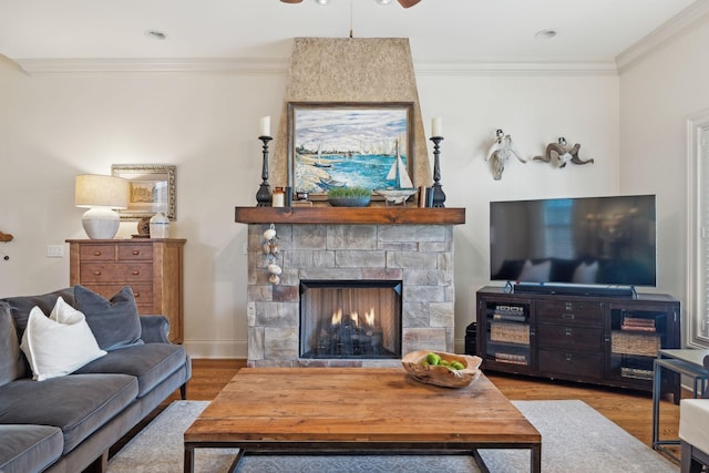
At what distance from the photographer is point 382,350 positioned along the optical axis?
11.9 feet

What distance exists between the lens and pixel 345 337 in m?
3.65

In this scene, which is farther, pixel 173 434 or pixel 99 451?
pixel 173 434

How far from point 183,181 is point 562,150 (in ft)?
12.4

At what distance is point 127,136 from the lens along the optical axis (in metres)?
4.17

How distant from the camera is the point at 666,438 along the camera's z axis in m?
2.43

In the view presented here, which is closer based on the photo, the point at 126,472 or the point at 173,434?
the point at 126,472

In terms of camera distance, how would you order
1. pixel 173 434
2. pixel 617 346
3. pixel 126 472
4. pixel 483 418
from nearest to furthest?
pixel 483 418, pixel 126 472, pixel 173 434, pixel 617 346

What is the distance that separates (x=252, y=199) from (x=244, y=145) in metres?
0.56

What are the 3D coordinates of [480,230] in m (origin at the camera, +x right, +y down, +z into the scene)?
(1.27, -0.06, 4.16)

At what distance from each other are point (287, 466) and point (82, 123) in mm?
3949

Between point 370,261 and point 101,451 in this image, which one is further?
point 370,261

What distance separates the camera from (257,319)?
3523mm

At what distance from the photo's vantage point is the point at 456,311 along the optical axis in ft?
13.6

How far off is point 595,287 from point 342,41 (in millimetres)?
3168

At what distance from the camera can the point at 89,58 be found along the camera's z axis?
4.10 m

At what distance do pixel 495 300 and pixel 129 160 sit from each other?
3804mm

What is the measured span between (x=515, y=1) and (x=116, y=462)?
3.95 m

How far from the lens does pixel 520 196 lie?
416cm

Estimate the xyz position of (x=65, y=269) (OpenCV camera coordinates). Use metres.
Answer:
(-2.93, 0.34, 4.17)

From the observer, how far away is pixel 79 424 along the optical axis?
1727 millimetres

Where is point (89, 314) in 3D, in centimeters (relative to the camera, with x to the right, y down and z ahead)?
(-162, 47, 251)

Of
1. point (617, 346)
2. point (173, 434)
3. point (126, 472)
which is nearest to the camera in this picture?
point (126, 472)
